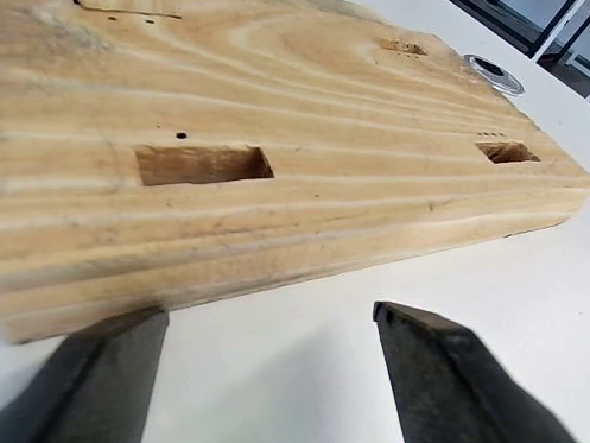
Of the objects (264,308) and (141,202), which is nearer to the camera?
(141,202)

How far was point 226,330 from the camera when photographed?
10.8 cm

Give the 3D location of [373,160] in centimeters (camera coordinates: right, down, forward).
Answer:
(2.9, -2.2, 13.9)

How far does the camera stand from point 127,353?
6.8 cm

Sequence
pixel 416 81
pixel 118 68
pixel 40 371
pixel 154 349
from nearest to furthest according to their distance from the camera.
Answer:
pixel 40 371, pixel 154 349, pixel 118 68, pixel 416 81

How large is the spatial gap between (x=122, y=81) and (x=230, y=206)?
0.05 metres

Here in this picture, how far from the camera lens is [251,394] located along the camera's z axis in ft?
0.32

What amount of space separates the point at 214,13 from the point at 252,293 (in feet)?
0.42

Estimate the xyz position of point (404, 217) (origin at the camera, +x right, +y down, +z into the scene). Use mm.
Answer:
(38, -1, 128)

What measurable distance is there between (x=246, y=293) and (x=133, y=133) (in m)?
0.06

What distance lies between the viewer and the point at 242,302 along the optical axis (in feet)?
0.38

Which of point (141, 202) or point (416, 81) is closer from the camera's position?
point (141, 202)

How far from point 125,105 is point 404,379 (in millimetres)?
104

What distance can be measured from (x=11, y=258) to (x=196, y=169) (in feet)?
0.18

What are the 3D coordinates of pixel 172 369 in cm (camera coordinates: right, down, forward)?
(-3.4, 4.1, 9.5)

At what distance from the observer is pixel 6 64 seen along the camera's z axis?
0.10 metres

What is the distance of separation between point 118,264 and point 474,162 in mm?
155

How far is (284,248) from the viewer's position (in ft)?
0.34

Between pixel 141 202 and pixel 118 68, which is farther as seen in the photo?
pixel 118 68

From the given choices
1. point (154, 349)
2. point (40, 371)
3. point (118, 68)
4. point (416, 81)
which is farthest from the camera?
point (416, 81)

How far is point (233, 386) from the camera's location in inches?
3.83

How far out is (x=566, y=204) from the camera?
0.21 meters

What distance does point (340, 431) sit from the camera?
0.10 meters
